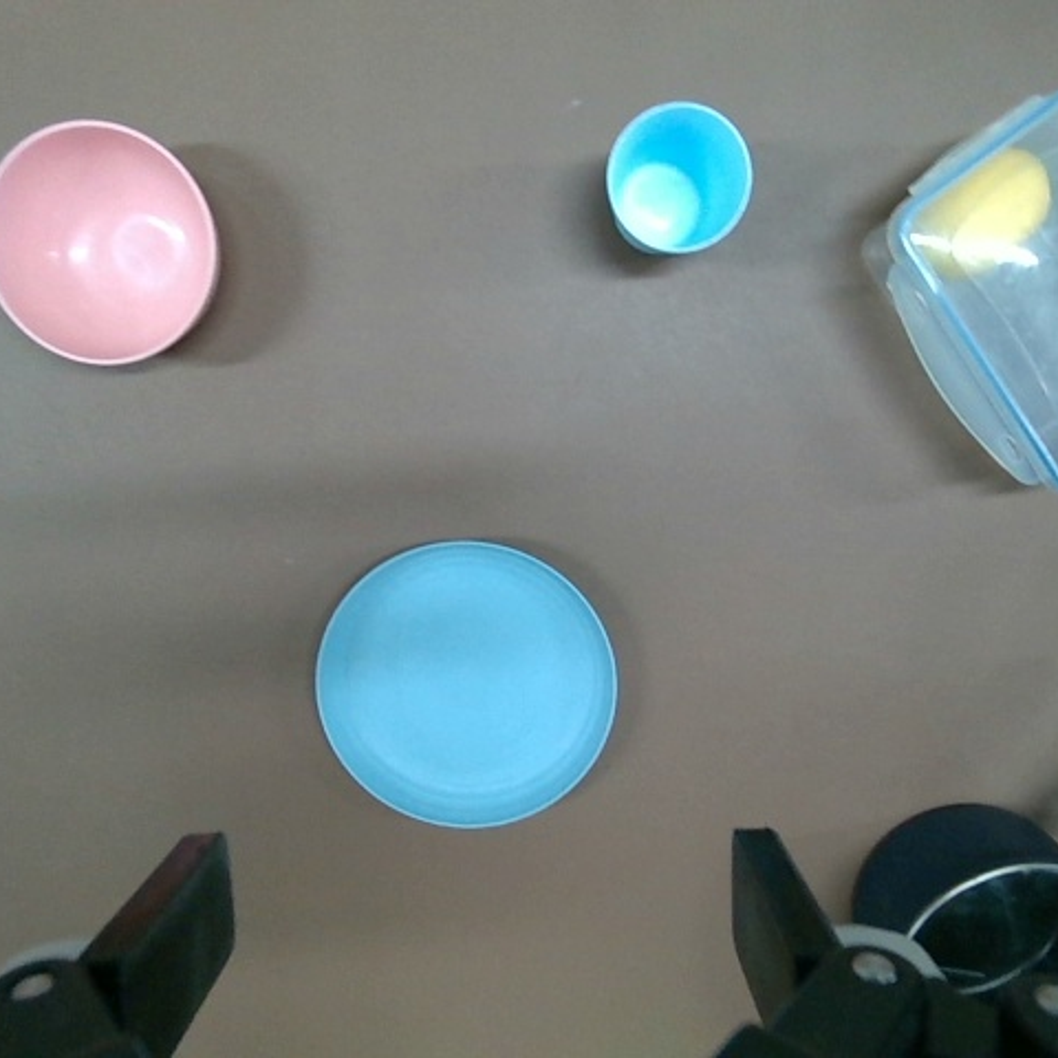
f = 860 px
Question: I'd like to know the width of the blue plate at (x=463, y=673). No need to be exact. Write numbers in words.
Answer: Twenty centimetres.

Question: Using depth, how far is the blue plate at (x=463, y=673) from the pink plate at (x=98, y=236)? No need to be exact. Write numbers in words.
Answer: Thirty-six centimetres.

